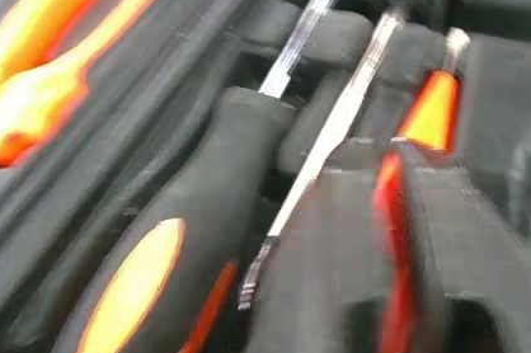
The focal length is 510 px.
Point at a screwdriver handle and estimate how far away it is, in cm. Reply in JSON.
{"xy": [134, 337], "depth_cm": 8.8}
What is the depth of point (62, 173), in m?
0.108
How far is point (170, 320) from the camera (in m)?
0.091
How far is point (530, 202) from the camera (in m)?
0.103
